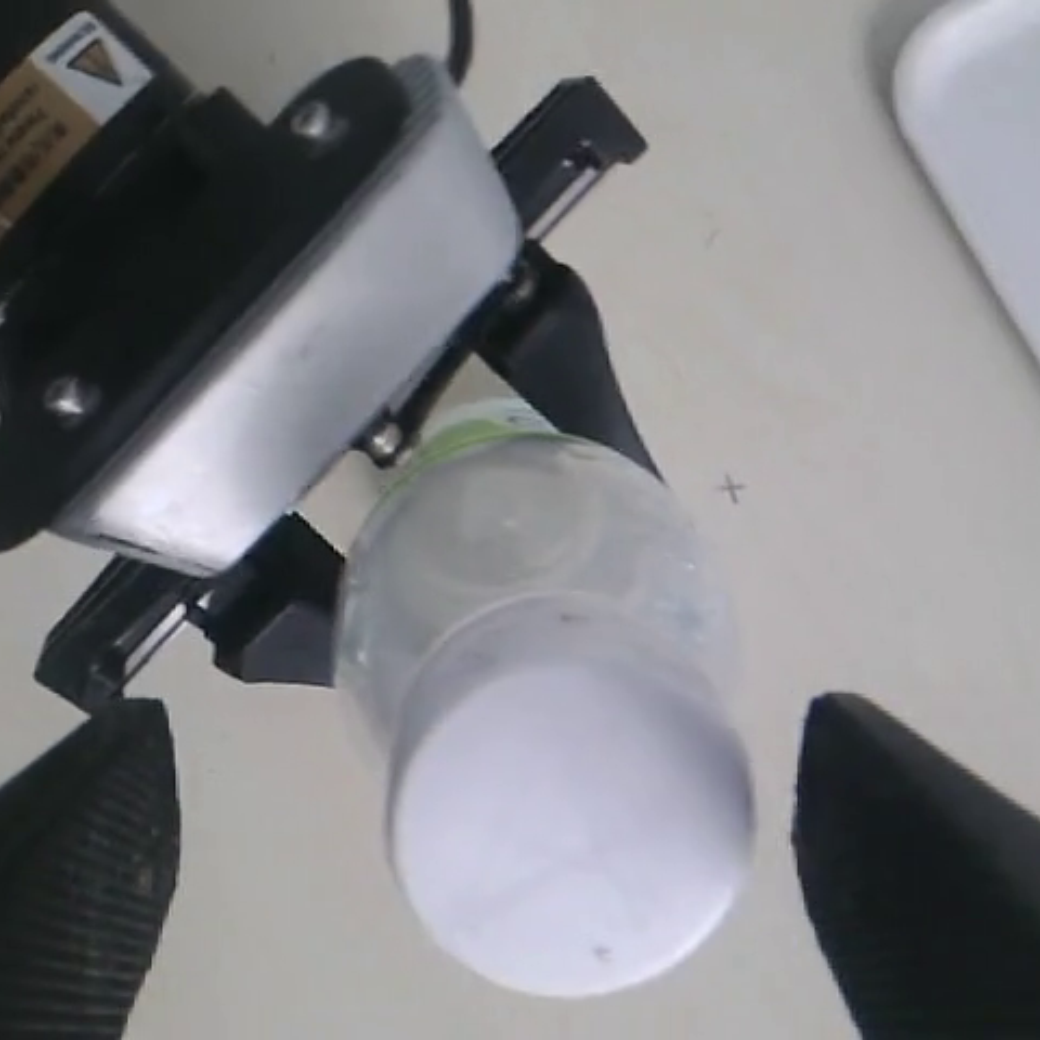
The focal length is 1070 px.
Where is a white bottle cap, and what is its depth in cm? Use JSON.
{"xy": [575, 817], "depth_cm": 11.7}
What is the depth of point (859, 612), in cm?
34.4
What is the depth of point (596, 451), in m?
0.18
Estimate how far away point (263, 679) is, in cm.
22.0
